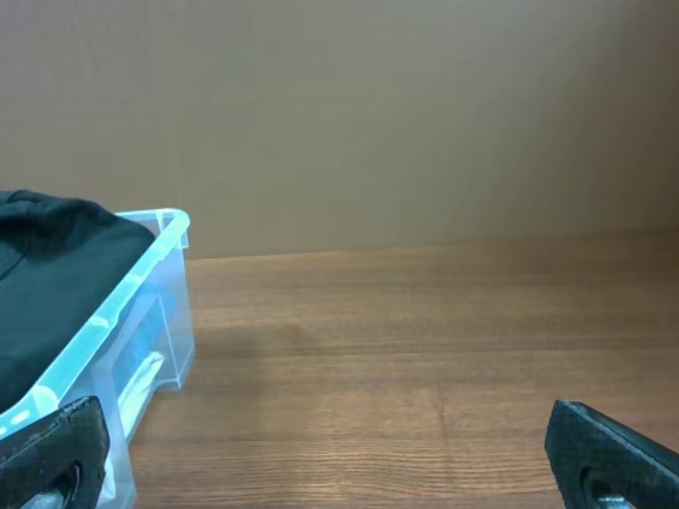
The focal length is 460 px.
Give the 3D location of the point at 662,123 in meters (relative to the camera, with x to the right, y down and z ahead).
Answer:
(0.407, -0.165, 0.573)

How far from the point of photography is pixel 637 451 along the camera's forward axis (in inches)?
2.77

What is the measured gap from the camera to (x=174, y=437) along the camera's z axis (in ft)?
1.14

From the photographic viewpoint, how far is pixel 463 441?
1.074 ft

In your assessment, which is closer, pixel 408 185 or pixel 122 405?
pixel 122 405

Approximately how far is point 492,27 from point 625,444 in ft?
1.80

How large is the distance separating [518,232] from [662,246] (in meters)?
0.17

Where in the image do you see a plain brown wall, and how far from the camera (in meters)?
(385, 113), 0.564 meters

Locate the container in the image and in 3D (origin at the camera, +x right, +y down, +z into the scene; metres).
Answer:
(166, 303), at (-0.142, 0.040, 0.376)

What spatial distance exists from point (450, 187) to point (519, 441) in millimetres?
362

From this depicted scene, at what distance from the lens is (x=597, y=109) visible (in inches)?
22.19

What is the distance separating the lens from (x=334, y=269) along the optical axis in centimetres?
58.6

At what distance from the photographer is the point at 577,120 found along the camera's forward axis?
571 millimetres

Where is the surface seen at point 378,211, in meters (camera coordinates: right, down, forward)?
(0.053, -0.059, 0.623)

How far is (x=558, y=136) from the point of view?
0.58 meters

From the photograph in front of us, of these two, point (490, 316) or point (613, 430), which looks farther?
point (490, 316)

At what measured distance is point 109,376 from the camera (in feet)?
0.89

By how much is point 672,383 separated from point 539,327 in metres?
0.11

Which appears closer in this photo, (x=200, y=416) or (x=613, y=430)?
(x=613, y=430)
